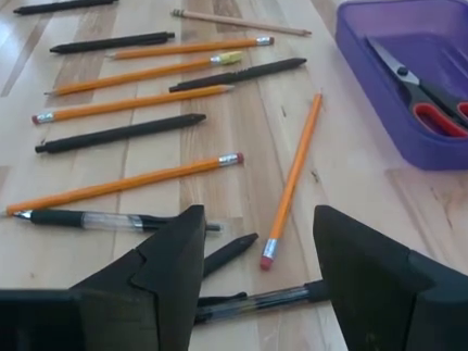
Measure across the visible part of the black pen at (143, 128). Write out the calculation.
Physical size ≈ 14.4 cm
Edges: (35, 150), (205, 116)
Size in the image = √((205 − 35)² + (150 − 116)²) = 173 px
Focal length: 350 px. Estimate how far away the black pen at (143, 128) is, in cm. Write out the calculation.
Depth = focal length × physical size ÷ size in the image = 350 × 14.4 ÷ 173 = 29.1 cm
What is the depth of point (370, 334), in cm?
7.4
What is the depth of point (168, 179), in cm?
26.8
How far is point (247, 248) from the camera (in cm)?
22.3
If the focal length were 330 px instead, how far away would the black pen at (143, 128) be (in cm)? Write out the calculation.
Depth = focal length × physical size ÷ size in the image = 330 × 14.4 ÷ 173 = 27.5 cm
